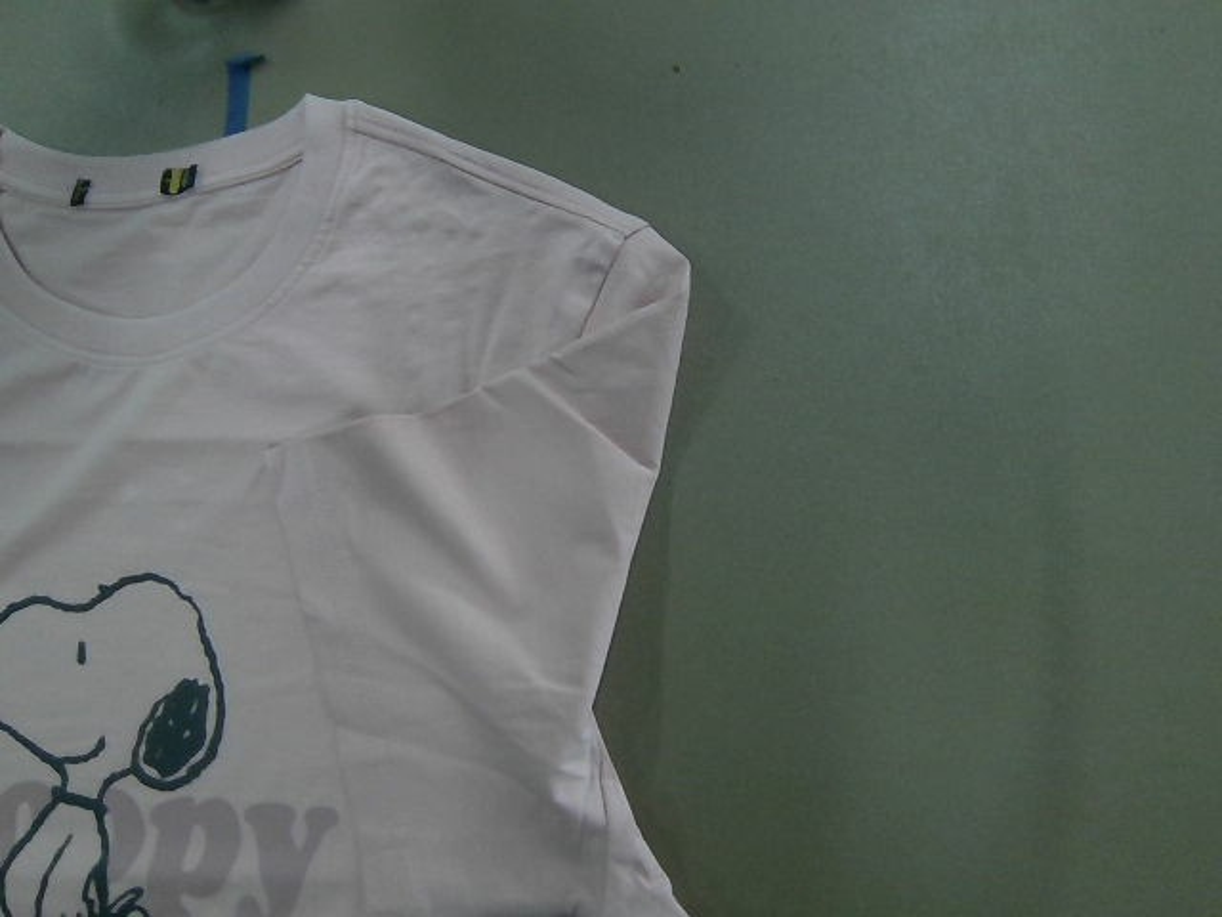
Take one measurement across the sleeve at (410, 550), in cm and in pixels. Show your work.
Real size ≈ 13.1 cm
Endpoints: (284, 533), (624, 580)
Apparent size = √((624 - 284)² + (580 - 533)²) = 343 px
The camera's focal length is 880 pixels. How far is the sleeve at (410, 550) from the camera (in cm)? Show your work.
Depth = focal length · real size / apparent size = 880 · 13.1 / 343 = 33.6 cm
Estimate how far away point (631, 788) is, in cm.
29.4
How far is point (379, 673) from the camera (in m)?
0.316
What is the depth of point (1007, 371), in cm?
29.3
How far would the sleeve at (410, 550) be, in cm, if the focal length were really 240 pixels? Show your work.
Depth = focal length · real size / apparent size = 240 · 13.1 / 343 = 9.2 cm
